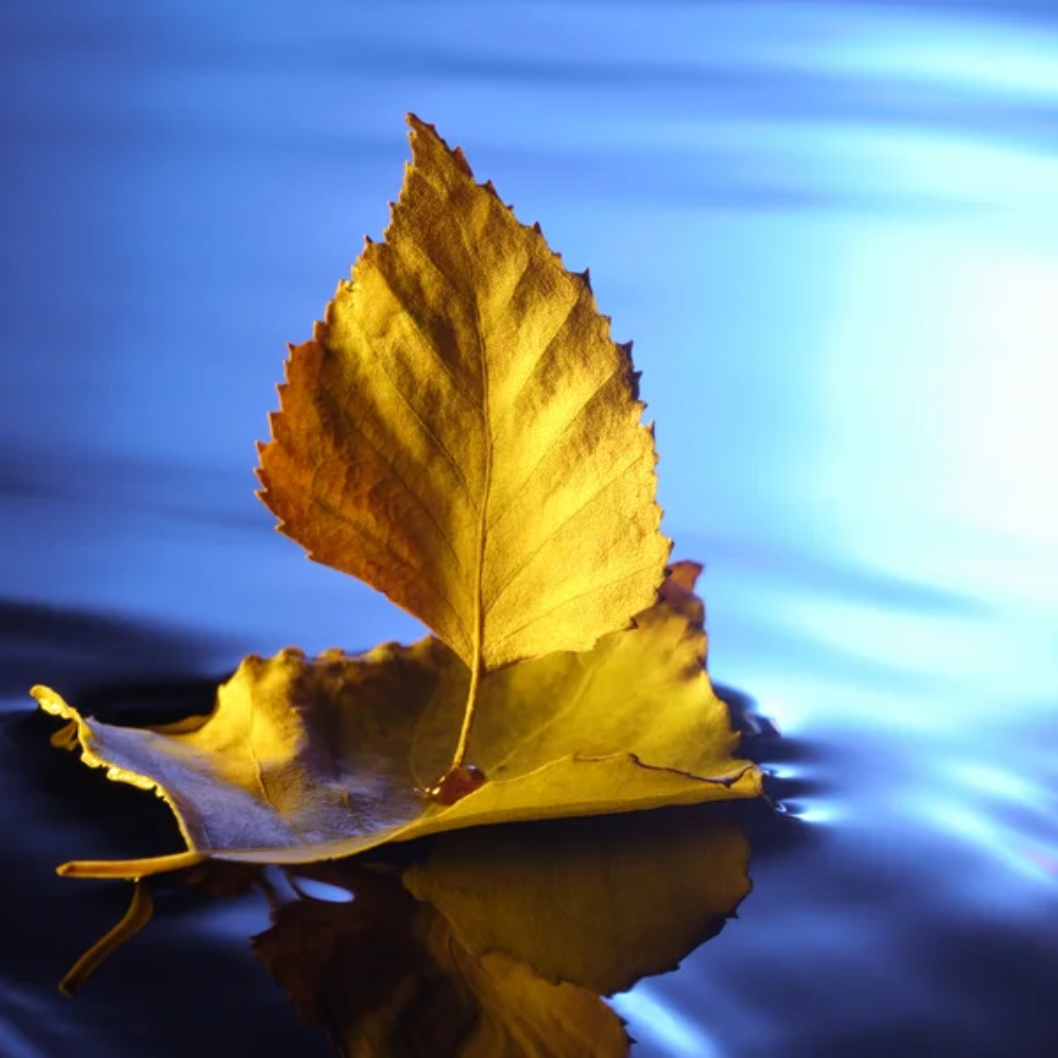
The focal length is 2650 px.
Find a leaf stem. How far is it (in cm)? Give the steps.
Position in the image: (468, 713)
Endpoints: (454, 769), (480, 649)
Apparent span = sqrt((480 - 454)^2 + (769 - 649)^2) = 123 px
True span ≈ 1.1 cm
Distance from the camera = focal length * true span / apparent span = 2650 * 1.1 / 123 = 23.7 cm
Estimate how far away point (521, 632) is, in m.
0.238
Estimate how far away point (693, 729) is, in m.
0.249
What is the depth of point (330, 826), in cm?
23.4
